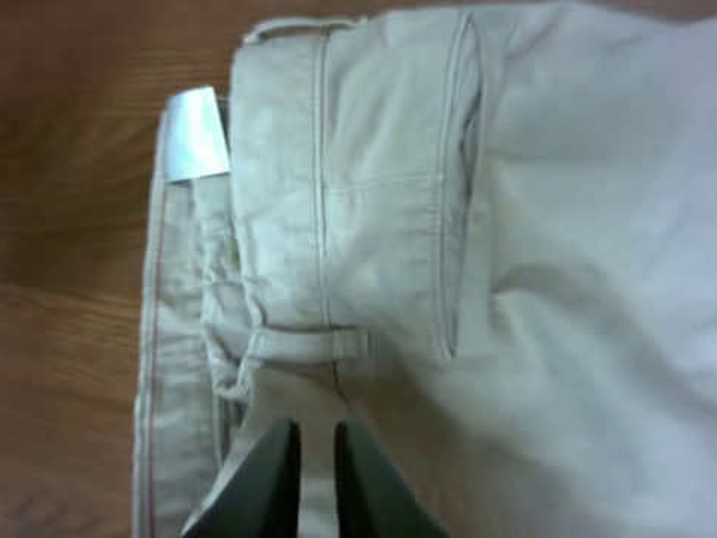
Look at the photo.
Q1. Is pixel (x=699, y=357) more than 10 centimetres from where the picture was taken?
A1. Yes.

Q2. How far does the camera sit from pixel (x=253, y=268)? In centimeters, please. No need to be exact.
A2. 20 centimetres.

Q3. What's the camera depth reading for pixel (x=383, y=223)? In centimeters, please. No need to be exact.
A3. 19 centimetres.

